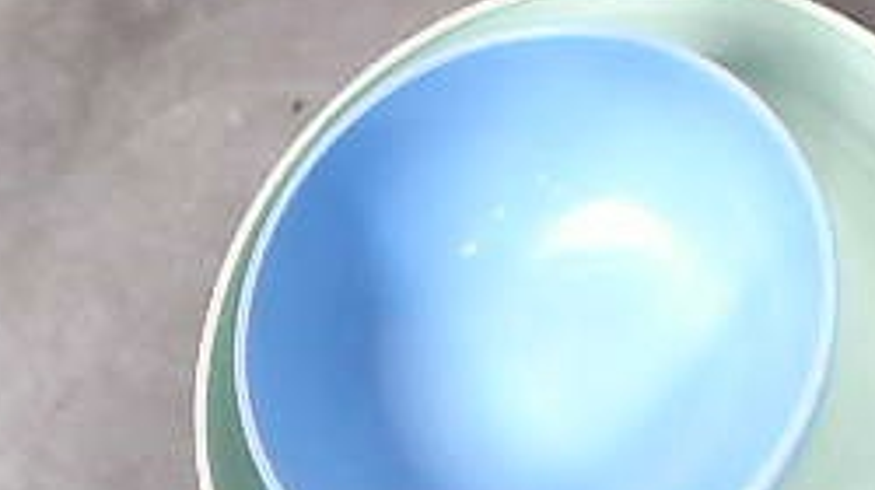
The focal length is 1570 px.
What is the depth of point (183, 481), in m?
0.418
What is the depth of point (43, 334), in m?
0.459
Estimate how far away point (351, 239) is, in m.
0.389
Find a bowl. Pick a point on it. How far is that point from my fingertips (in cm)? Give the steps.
Where the fingertips would meet: at (376, 465), depth ≈ 12.3 cm
Bowl: at (526, 323), depth ≈ 39.3 cm
Forward = object depth − fingertip depth = 39.3 − 12.3 = 27.0 cm
Right of the fingertips ≈ 4.0 cm
Down from the fingertips ≈ 3.0 cm
Straight-line distance = √(forward² + right² + down²) = √(27.0² + 4.0² + 3.0²) = 27.5 cm
